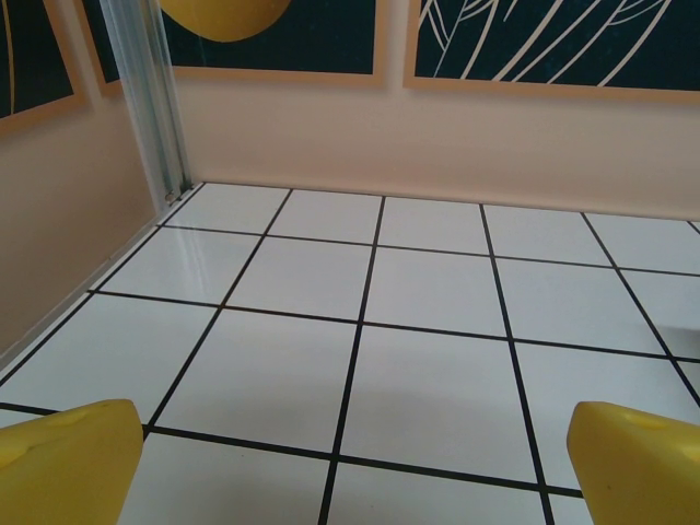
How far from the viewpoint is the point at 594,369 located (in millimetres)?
263

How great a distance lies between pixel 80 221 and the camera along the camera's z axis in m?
0.378

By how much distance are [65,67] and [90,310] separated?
21.5cm

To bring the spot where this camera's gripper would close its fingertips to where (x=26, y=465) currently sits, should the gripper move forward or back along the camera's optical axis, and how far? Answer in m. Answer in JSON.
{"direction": "back", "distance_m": 0.028}

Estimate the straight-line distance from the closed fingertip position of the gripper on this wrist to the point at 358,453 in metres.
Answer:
0.136

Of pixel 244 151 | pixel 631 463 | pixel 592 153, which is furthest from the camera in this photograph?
pixel 244 151

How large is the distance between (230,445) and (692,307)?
0.330m

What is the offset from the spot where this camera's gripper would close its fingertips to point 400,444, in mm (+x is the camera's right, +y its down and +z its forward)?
(26, 57, 126)

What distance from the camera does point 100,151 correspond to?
403mm

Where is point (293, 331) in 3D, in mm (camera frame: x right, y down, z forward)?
(-36, 44, 287)

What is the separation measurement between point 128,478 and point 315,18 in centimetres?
42.9

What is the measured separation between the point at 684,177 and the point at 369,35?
0.349m

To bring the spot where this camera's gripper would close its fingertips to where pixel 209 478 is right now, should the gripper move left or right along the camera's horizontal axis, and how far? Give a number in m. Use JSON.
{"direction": "left", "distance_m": 0.067}

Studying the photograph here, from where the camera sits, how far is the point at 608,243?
15.16 inches

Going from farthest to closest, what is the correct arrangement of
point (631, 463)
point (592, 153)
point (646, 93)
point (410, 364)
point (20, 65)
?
point (592, 153) → point (646, 93) → point (20, 65) → point (410, 364) → point (631, 463)

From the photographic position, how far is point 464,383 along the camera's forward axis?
25.3 cm

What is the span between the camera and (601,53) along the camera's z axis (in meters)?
0.392

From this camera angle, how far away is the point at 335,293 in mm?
321

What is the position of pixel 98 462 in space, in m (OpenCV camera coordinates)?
(-0.047, 0.037, 0.080)

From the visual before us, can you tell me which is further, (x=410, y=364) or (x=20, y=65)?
(x=20, y=65)

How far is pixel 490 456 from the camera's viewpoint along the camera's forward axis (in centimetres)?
21.4

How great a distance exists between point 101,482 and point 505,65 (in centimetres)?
44.8

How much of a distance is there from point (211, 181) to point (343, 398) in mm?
364

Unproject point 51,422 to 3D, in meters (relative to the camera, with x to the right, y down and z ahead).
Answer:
(-0.054, 0.029, 0.079)

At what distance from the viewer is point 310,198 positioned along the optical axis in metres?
0.451

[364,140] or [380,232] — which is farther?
[364,140]

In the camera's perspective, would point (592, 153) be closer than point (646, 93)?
No
